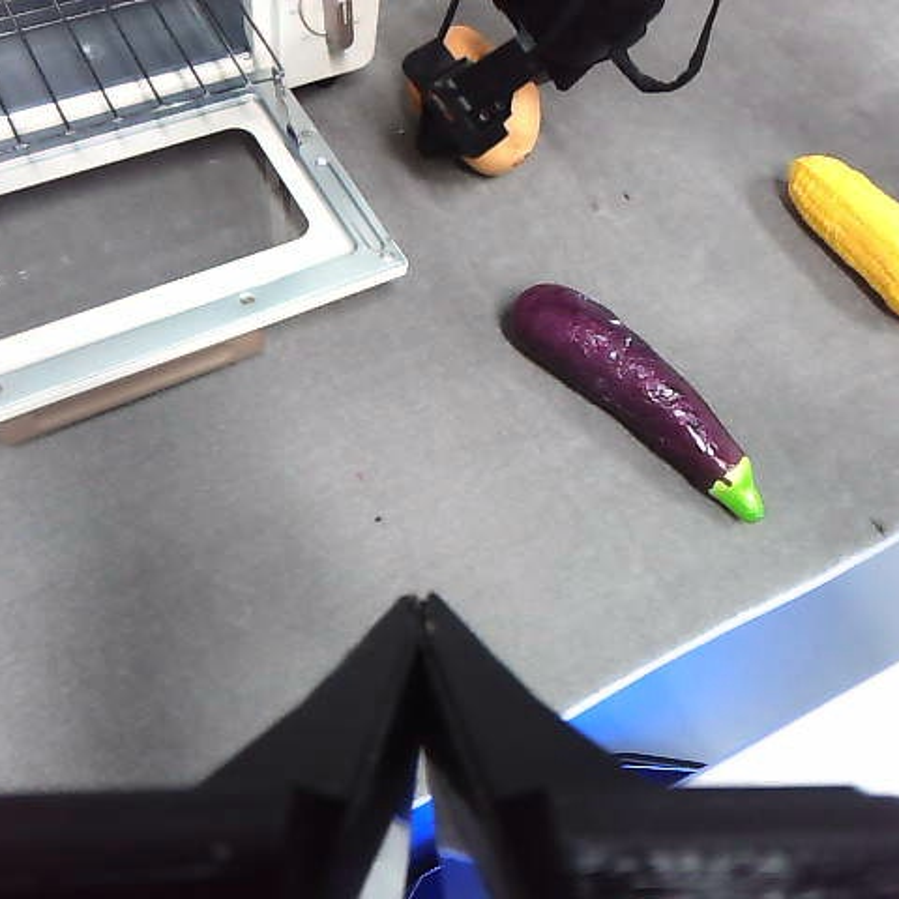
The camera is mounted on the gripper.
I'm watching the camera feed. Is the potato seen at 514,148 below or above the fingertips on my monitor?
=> Above
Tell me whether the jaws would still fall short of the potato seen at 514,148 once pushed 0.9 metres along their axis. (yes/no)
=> No
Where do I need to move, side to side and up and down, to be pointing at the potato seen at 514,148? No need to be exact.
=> 0.06 metres right, 0.06 metres up
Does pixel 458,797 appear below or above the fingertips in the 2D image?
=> Below
